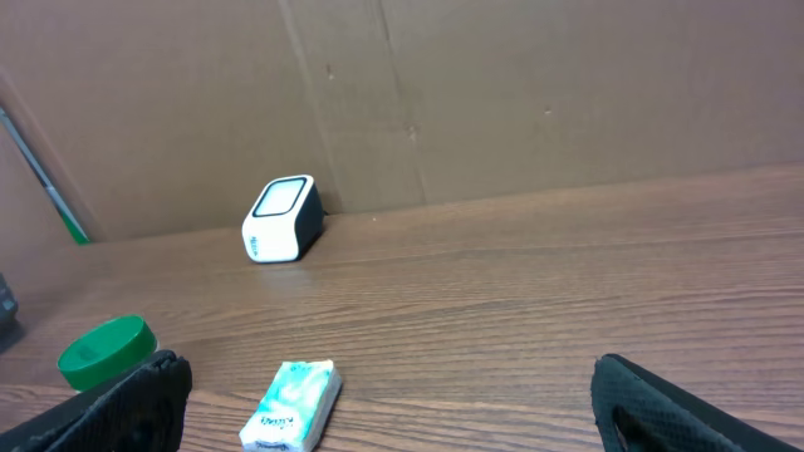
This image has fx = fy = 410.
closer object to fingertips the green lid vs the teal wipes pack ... the teal wipes pack
